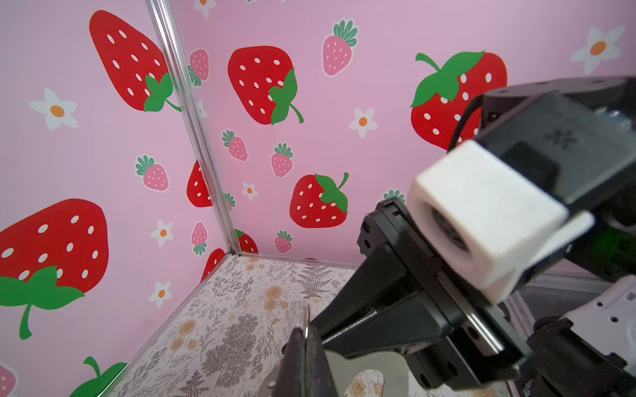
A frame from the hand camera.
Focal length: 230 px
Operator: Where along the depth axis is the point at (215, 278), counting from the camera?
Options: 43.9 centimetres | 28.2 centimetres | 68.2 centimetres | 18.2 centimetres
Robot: 68.2 centimetres
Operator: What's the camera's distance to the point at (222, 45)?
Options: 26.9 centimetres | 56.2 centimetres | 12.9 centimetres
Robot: 56.2 centimetres
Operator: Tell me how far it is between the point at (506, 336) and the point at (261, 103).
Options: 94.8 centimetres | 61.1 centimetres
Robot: 61.1 centimetres
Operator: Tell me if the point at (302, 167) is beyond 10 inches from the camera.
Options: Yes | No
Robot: Yes
